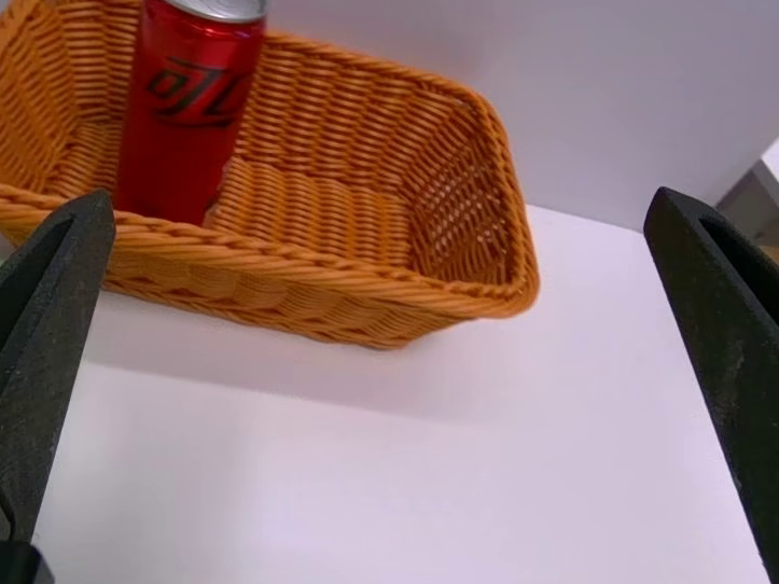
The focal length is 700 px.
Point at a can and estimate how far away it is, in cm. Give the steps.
Location: (204, 9)
Opposite edges: (130, 80), (247, 98)
Size in pixels = √((247 - 130)² + (98 - 80)²) = 118 px
True size ≈ 5.2 cm
Depth = focal length · true size / size in pixels = 700 · 5.2 / 118 = 30.8 cm
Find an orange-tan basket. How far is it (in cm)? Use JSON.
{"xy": [351, 138], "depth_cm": 46.3}
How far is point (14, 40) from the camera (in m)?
0.37
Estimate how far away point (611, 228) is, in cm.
54.9
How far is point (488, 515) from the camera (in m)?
0.34
